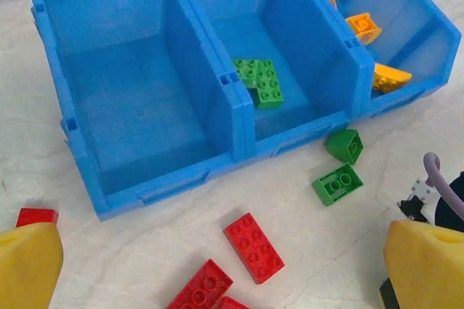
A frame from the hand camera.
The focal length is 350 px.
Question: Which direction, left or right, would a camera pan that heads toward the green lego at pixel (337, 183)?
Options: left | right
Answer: right

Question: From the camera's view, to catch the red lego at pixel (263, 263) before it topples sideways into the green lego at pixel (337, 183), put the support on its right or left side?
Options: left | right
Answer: right

